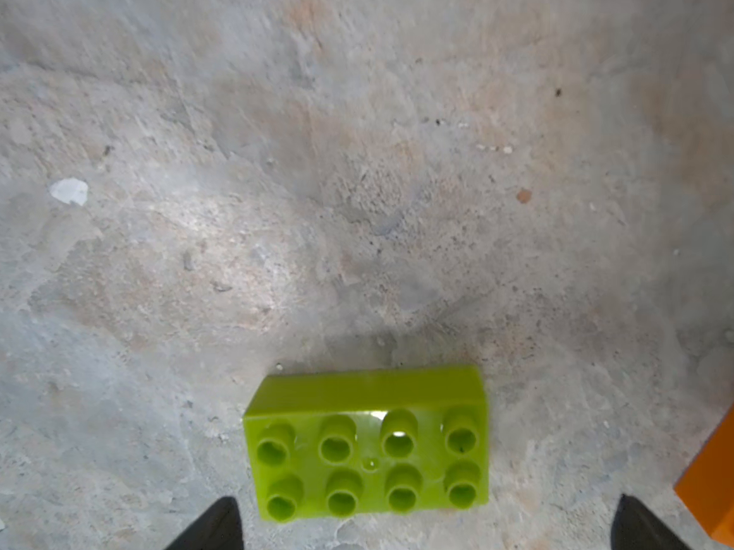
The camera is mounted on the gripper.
Where does the lime lego brick at (360, 441) sit laterally compared with the fingertips, in m? Answer: Left 0.017 meters
how far do the fingers have to go forward to get to the lime lego brick at (360, 441)
[m] Answer: 0.019 meters
